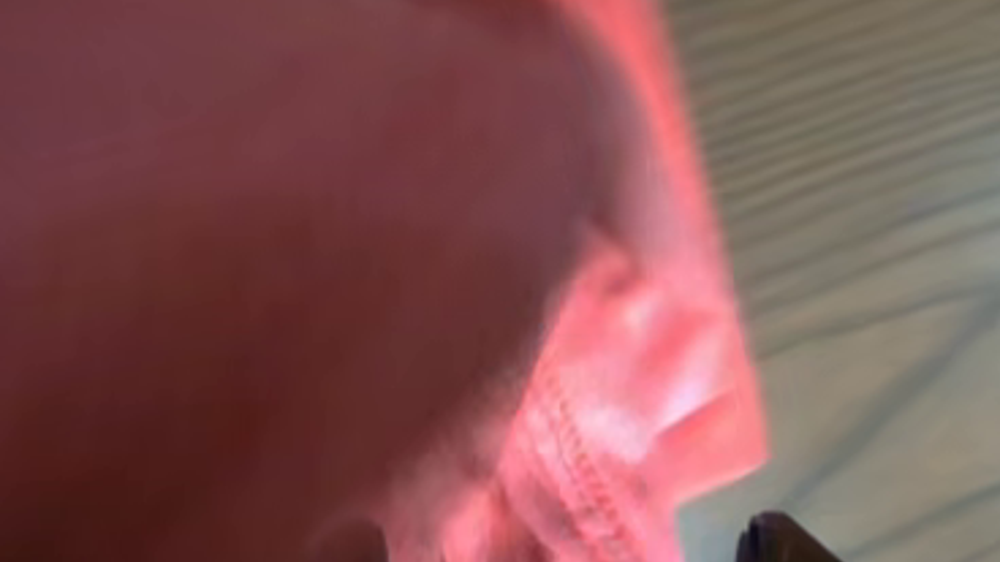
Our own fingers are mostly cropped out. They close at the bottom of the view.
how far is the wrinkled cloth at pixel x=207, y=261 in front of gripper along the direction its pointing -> The wrinkled cloth is 6.9 cm ahead.
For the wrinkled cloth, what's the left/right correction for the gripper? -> From here, 6.3 cm left.
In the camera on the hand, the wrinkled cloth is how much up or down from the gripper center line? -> It's 0.1 cm up.
